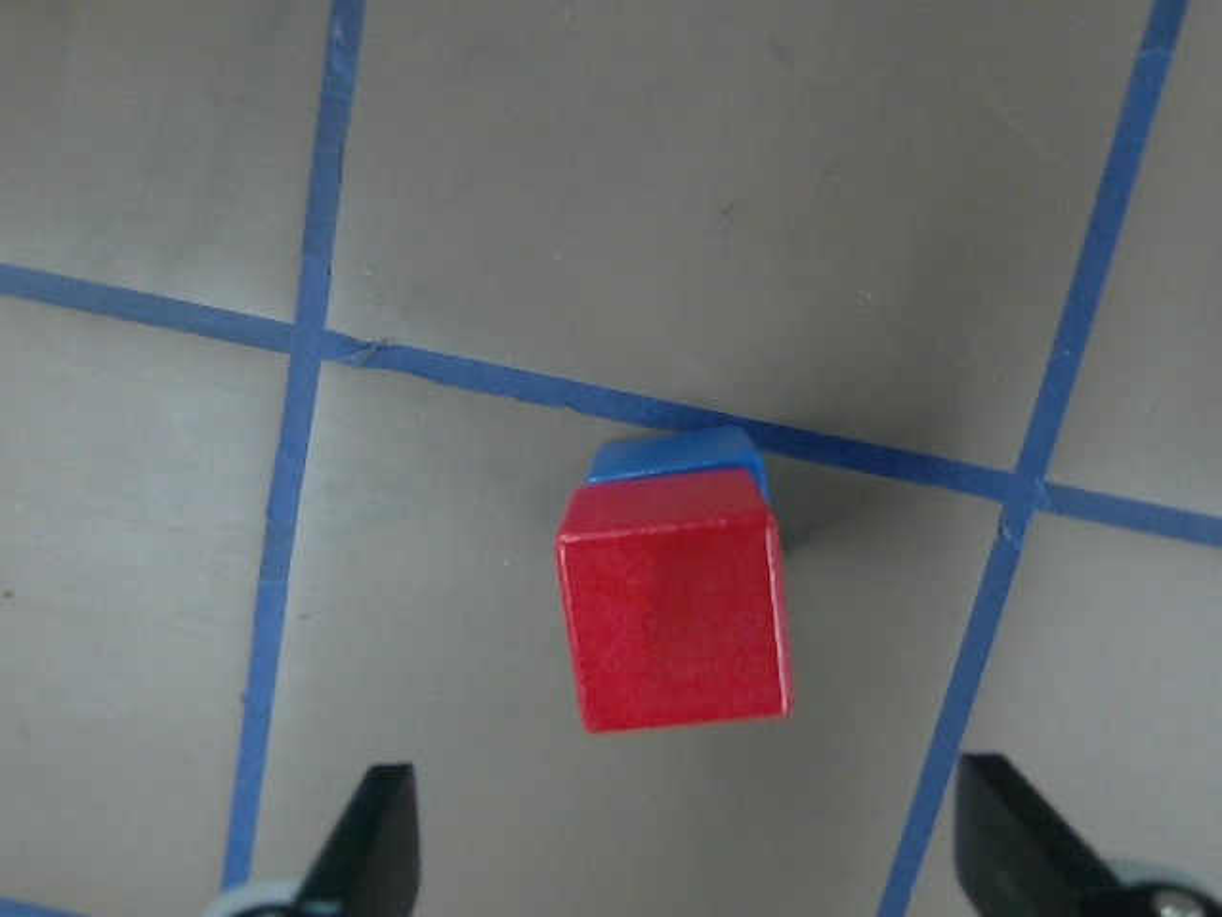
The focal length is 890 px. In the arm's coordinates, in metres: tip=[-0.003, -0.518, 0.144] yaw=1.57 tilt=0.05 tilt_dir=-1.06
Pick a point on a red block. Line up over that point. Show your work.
Red block: at (669, 562)
Going straight down, the gripper lands at: (675, 685)
Offset right in the image ≈ -0.001 m
Offset up in the image ≈ 0.029 m
Image right, in the arm's axes = (cos(yaw), sin(yaw)) = (cos(1.57), sin(1.57)) = (0.001, 1.000)
Image up, in the arm's axes = (-sin(yaw), cos(yaw)) = (-1.000, 0.001)
Move = offset right · image right + offset up · image up = -0.001 · (0.001, 1.000) + 0.029 · (-1.000, 0.001) = (-0.029, -0.001) m
New position = tip + move = (-0.003, -0.518) + (-0.029, -0.001) = (-0.032, -0.519) m
Length of the move = √((-0.029)² + (-0.001)²) = 0.029 m
Already lined up (within 0.02 m)? 0.029 ≥ 0.02, so no
